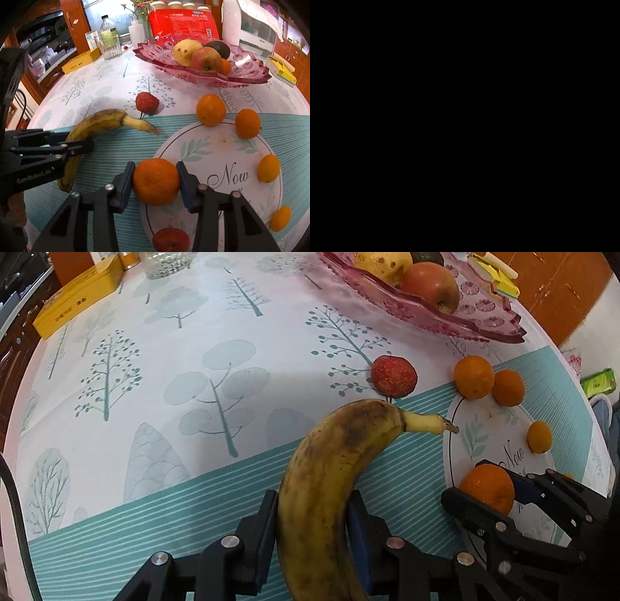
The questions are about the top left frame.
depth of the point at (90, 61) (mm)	382
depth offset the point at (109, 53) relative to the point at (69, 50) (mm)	-772
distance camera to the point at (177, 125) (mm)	159
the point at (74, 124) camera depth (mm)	189
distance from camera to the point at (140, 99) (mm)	155
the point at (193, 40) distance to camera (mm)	245
